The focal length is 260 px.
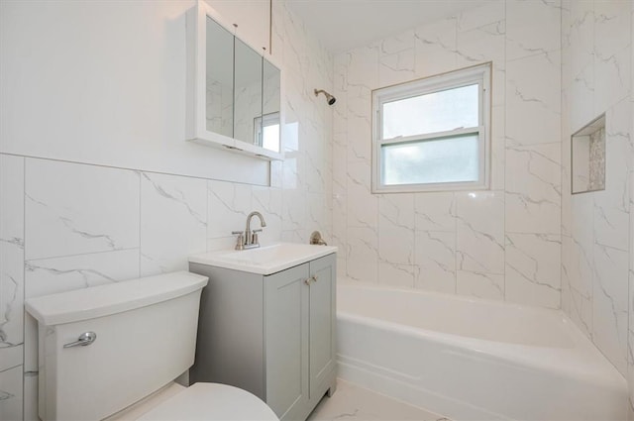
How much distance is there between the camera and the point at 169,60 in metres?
1.20

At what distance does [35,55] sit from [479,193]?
2425 millimetres

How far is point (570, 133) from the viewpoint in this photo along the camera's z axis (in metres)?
1.61

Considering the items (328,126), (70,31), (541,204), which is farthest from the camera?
(328,126)

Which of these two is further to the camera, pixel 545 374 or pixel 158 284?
pixel 545 374

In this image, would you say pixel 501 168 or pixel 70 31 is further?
pixel 501 168

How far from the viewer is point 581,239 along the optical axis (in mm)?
1455

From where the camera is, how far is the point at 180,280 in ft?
3.39

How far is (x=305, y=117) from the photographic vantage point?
2.19 metres

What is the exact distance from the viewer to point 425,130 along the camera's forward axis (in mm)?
2244

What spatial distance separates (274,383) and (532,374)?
115 centimetres

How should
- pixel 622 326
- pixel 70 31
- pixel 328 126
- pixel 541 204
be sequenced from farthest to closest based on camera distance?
pixel 328 126 → pixel 541 204 → pixel 622 326 → pixel 70 31

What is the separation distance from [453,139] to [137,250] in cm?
225

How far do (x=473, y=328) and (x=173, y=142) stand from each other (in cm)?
226

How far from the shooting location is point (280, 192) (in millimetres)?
1914

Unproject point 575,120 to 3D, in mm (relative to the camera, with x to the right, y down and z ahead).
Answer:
(1513, -529, 1545)

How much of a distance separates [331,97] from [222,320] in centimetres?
202

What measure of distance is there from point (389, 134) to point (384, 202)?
0.64 meters

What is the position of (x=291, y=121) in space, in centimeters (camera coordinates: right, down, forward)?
(-19, -69, 203)

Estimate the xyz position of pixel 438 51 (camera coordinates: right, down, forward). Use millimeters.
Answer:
(971, -1276, 2107)

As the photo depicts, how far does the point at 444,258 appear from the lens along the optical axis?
2.09 meters

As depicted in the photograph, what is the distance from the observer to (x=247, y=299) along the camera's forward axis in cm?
106

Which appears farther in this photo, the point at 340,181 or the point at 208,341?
the point at 340,181
